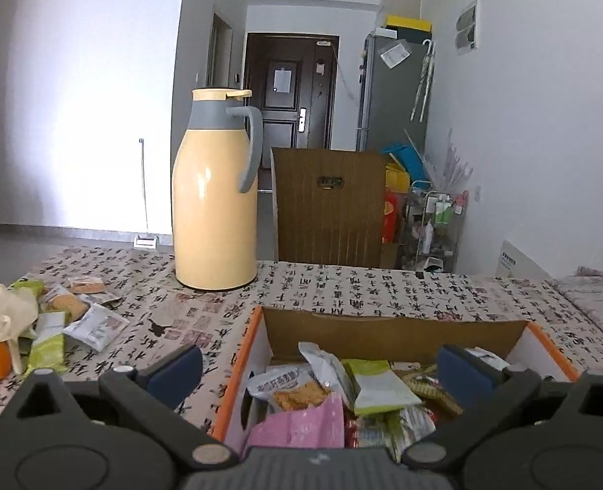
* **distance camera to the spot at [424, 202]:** 6.6 feet
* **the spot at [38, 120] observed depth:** 8.1 feet
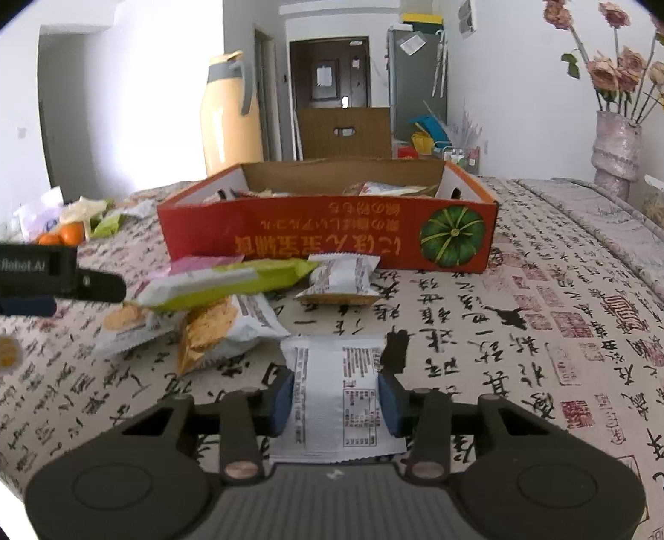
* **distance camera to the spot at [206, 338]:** 0.6 feet
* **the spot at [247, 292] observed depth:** 0.7 feet
